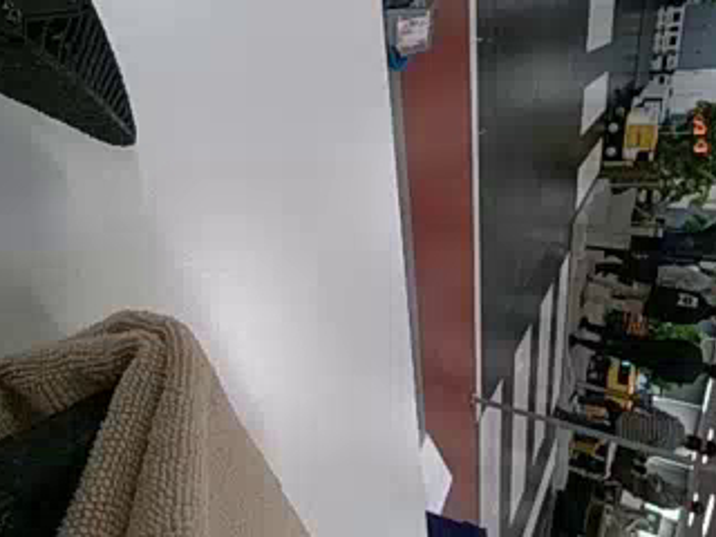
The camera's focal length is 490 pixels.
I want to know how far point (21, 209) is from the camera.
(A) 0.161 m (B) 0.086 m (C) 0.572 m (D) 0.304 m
A
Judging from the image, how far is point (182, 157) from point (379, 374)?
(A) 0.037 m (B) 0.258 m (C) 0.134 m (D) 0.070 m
B
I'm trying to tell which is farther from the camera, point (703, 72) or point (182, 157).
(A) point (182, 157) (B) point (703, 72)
B
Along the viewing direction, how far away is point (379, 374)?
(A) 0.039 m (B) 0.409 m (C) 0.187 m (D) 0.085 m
B
